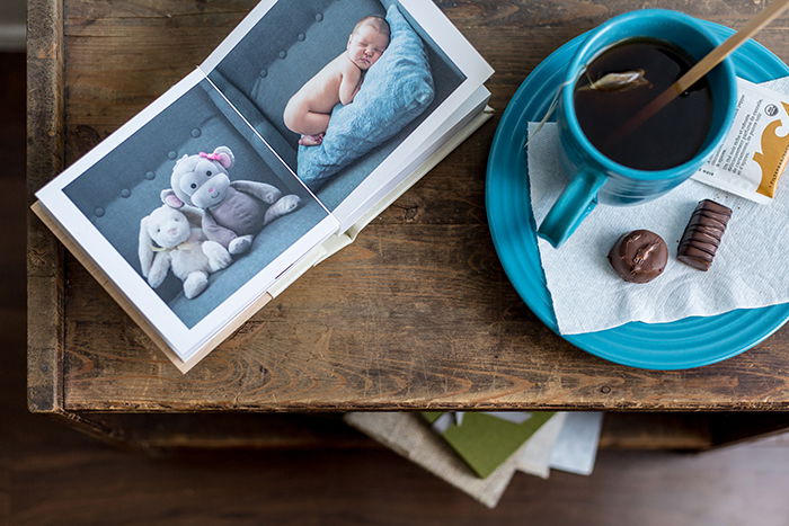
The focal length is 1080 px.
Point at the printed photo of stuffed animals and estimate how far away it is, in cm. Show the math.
Position in the image: (195, 203)
Edges: (89, 169), (301, 237)
Size in the image = √((301 - 89)² + (237 - 169)²) = 223 px
Actual size ≈ 12.0 cm
Depth = focal length · actual size / size in the image = 1080 · 12.0 / 223 = 58.1 cm
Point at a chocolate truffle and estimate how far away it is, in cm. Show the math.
Position in the image: (703, 234)
Edges: (690, 265), (717, 203)
Size in the image = √((717 - 690)² + (265 - 203)²) = 68 px
Actual size ≈ 3.6 cm
Depth = focal length · actual size / size in the image = 1080 · 3.6 / 68 = 57.2 cm
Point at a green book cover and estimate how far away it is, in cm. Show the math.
Position in the image: (485, 435)
Edges: (433, 428), (539, 428)
Size in the image = 539 - 433 = 106 px
Actual size ≈ 7.6 cm
Depth = focal length · actual size / size in the image = 1080 · 7.6 / 106 = 77.4 cm
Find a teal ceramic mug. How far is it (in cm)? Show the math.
Position in the image: (608, 171)
Edges: (556, 246), (693, 18)
Size in the image = √((693 - 556)² + (246 - 18)²) = 266 px
Actual size ≈ 12.7 cm
Depth = focal length · actual size / size in the image = 1080 · 12.7 / 266 = 51.6 cm
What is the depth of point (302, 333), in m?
0.607
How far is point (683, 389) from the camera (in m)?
0.601
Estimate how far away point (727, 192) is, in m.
0.579
